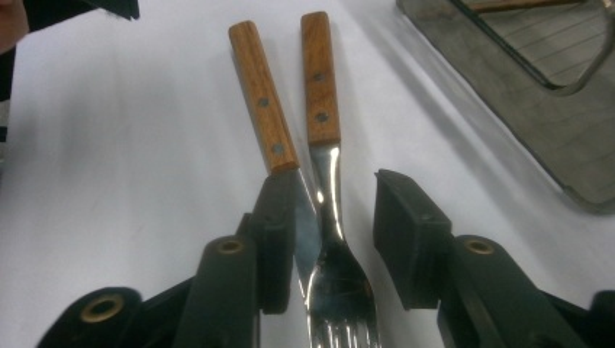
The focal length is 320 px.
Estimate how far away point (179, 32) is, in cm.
20.7
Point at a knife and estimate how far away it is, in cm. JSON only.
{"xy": [258, 92], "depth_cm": 15.6}
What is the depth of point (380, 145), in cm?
14.3
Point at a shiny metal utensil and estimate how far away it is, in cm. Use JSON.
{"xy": [340, 303], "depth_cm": 11.0}
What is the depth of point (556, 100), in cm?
10.4
